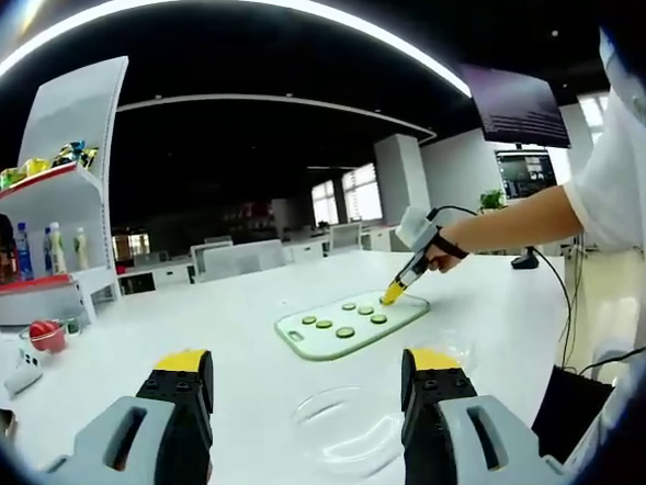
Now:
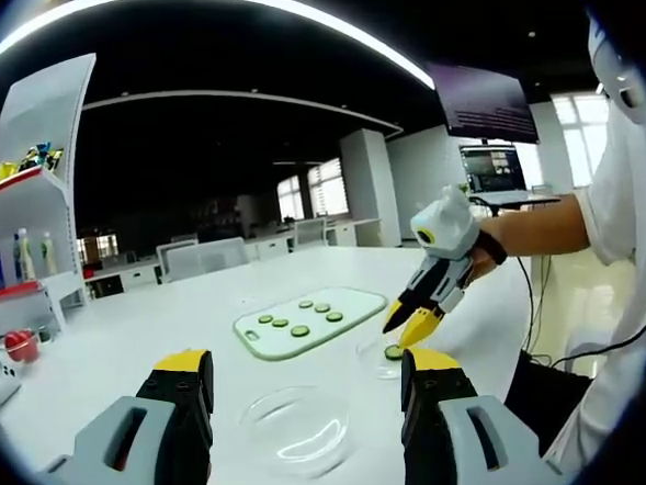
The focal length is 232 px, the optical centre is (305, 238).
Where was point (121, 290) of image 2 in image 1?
[152, 287]
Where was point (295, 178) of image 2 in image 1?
[329, 183]
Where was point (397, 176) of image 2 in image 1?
[432, 181]
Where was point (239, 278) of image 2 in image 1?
[277, 279]
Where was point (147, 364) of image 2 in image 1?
hidden
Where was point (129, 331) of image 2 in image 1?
[164, 328]
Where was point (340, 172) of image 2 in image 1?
[374, 177]
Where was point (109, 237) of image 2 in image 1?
[140, 236]
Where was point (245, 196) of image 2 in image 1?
[279, 201]
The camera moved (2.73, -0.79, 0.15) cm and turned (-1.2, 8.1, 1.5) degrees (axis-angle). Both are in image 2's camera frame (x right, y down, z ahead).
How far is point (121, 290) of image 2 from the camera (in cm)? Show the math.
In image 1: (152, 287)
Lens distortion: too large to triangulate
Depth ≈ 185.7 cm
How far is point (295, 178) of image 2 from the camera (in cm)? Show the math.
In image 1: (329, 183)
Lens distortion: small
Corrected for the turn = (329, 183) rotated by (1.2, -8.1, -1.5) degrees = (295, 178)
Disparity in x = 295 − 295 = 0 px, too small to triangulate
Depth ≈ 524.7 cm
